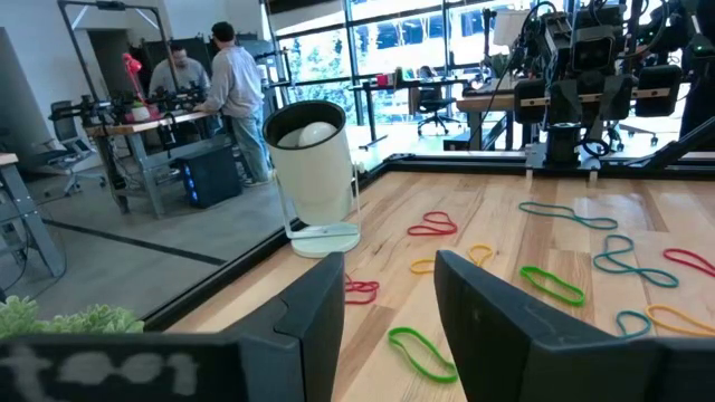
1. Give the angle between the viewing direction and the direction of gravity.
roughly 69 degrees
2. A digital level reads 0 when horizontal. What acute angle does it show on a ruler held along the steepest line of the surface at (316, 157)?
roughly 61 degrees
